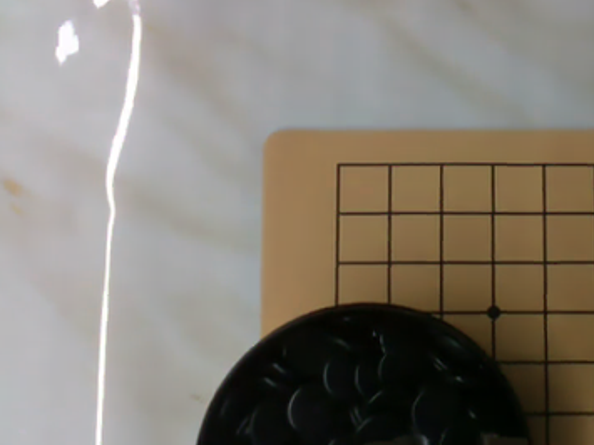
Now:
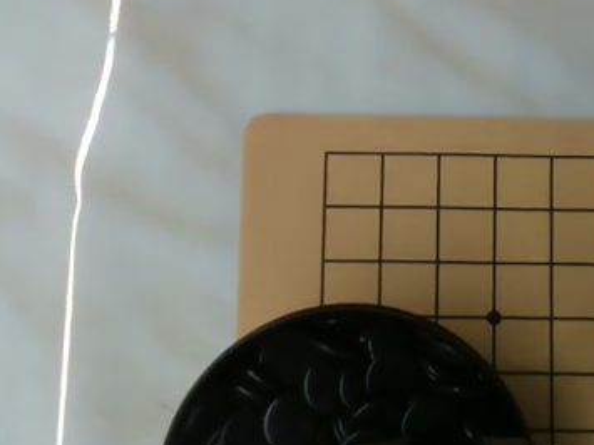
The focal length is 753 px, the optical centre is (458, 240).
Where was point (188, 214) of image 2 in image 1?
[213, 223]
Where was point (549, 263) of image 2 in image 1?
[543, 262]
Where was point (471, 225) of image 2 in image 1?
[471, 228]
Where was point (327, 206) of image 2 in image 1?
[340, 213]
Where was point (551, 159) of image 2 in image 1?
[543, 167]
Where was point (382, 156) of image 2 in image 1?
[389, 167]
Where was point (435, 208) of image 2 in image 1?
[439, 213]
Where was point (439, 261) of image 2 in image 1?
[442, 262]
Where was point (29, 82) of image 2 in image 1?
[66, 105]
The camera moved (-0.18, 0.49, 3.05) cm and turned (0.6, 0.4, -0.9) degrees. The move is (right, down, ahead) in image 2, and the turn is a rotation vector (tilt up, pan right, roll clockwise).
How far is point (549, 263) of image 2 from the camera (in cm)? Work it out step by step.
Match in image 1: (543, 262)
Lens distortion: small
Without the rotation = (543, 262) rotated by (-0.6, -0.4, 0.9) degrees = (537, 271)
Parallax in x = 537 - 549 = -12 px
Pixels from centre = 537 - 458 = 79 px
Depth = (focal length × move right - pixels from centre × move ahead) / parallax = (753 × (-0.18) - 79 × 3.05) / (-12) = (-135.54 - 240.95) / (-12) = -376.49 / (-12) = 31.4 cm
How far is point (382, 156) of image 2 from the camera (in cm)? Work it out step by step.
Match in image 1: (389, 167)
Lens distortion: small
Without the rotation = (389, 167) rotated by (-0.6, -0.4, 0.9) degrees = (385, 174)
Parallax in y = 174 - 156 = 18 px
Pixels from centre = 174 - 240 = -66 px
Depth = (focal length × move down - pixels from centre × move ahead) / parallax = (753 × 0.49 - (-66) × 3.05) / 18 = (368.97 - (-201.3)) / 18 = 570.27 / 18 = 31.7 cm
